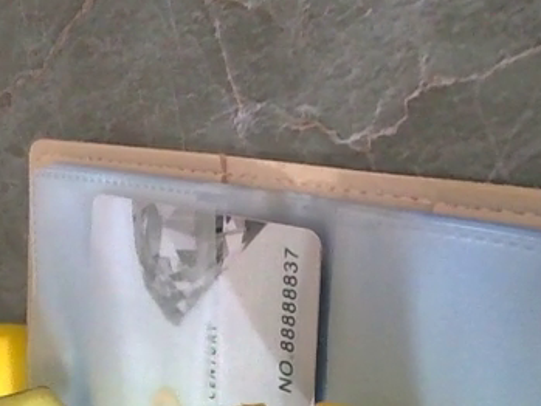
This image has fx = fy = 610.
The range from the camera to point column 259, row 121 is 11.1cm.
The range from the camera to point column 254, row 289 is 10.1cm.
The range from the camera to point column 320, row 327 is 9.6cm.
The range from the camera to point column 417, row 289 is 8.5cm.
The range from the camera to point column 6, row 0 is 16.2cm.
